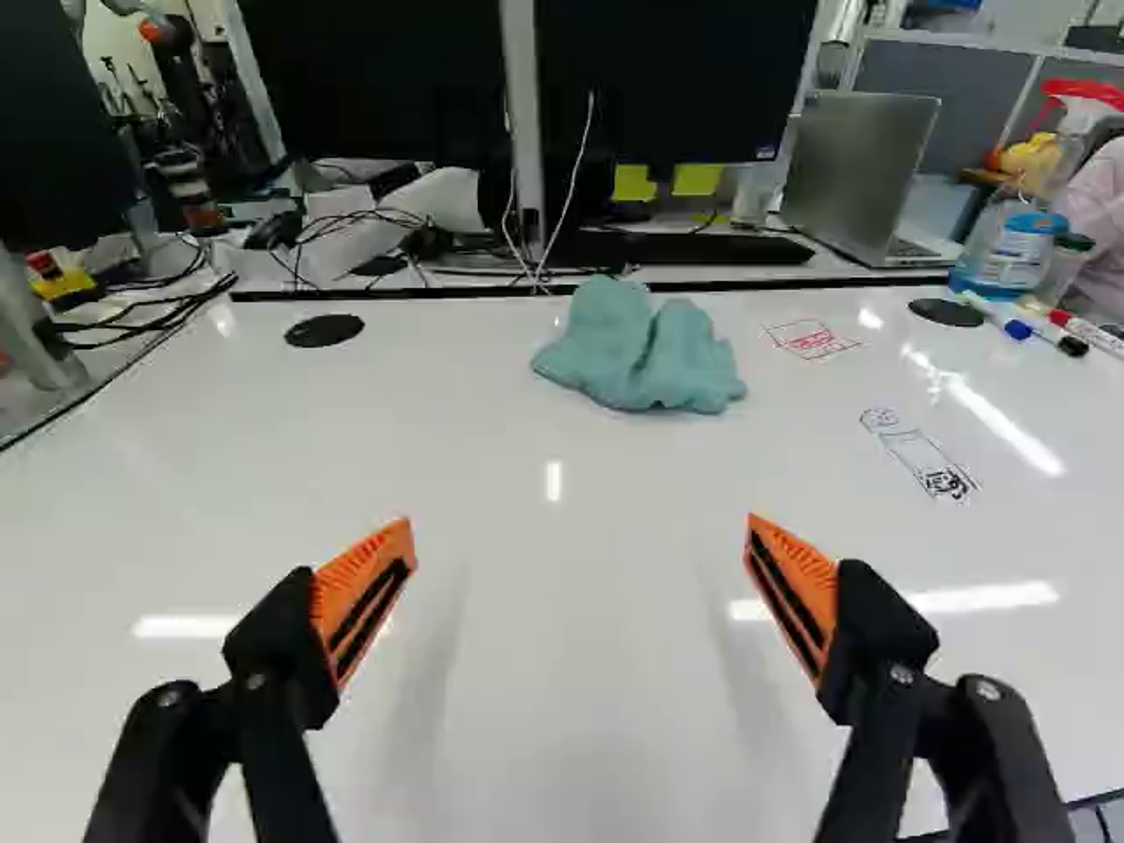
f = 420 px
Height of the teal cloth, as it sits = 44 mm
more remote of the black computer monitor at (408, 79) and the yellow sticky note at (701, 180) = The yellow sticky note
